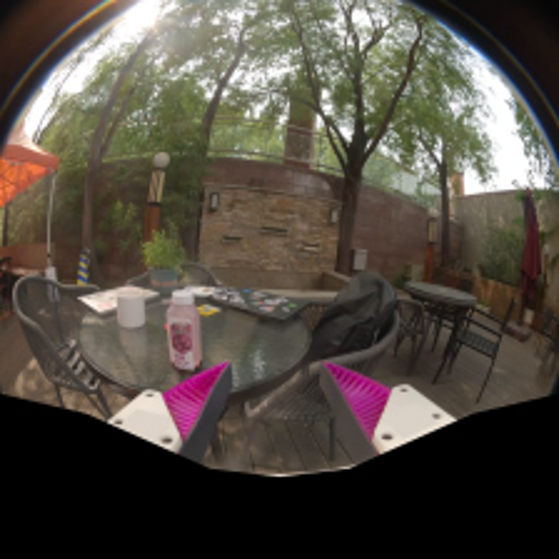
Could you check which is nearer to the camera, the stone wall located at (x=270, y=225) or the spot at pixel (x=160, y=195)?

spot at pixel (x=160, y=195)

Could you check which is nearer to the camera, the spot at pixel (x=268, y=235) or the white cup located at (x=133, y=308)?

white cup located at (x=133, y=308)

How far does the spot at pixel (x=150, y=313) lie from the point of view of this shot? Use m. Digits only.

0.627

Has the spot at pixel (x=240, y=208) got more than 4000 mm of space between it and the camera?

No

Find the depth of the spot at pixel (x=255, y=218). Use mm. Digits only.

3457

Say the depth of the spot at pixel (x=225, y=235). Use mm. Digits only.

3359

